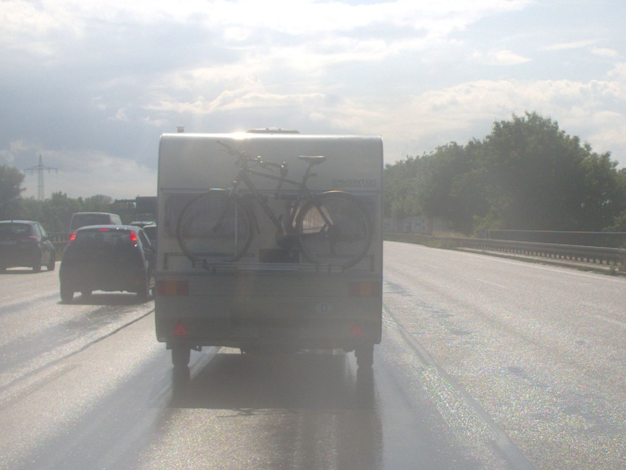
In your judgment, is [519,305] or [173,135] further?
[519,305]

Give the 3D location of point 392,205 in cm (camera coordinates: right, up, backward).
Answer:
(74, 27, -1454)

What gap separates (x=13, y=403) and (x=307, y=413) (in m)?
2.91

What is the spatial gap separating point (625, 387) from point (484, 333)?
7072 millimetres

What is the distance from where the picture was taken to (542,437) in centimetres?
1115

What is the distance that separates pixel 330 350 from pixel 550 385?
2.11 m

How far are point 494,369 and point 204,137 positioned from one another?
13.5ft

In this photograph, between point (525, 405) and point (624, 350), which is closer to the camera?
point (525, 405)

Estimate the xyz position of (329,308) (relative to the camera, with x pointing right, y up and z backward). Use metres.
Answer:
(0.15, -0.67, -14.43)

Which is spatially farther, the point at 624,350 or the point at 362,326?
the point at 624,350

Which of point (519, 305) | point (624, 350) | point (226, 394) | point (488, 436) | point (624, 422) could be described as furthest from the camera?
point (519, 305)

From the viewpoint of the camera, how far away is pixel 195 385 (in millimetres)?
14527

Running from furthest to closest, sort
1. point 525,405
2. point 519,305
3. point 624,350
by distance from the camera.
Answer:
point 519,305 > point 624,350 > point 525,405

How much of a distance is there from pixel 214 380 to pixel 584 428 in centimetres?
467

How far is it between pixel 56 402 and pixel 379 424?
10.0ft

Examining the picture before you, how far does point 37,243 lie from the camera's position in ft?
155

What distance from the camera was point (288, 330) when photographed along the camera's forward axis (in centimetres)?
1445

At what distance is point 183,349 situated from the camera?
14.8 meters

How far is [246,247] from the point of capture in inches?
567

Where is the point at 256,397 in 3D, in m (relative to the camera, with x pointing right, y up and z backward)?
(-0.53, -1.50, -14.59)

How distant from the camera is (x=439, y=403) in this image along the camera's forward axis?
43.9 feet

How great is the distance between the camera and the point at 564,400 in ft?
44.8

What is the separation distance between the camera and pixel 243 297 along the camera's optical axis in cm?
1441
